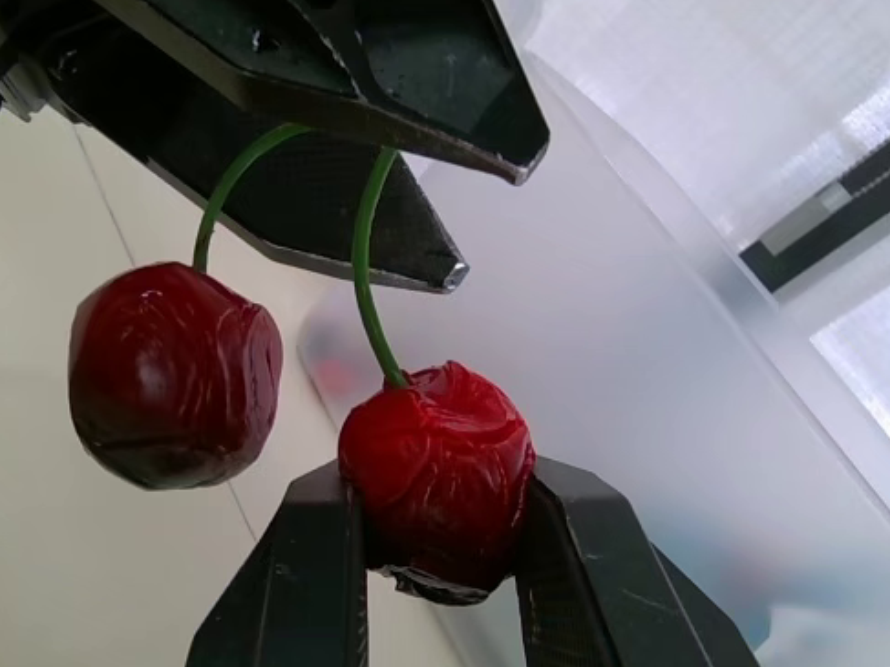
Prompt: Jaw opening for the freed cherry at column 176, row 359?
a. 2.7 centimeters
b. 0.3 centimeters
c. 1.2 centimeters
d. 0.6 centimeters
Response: a.

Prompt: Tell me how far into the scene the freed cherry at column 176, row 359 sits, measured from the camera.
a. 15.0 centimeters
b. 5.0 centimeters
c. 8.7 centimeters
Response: c.

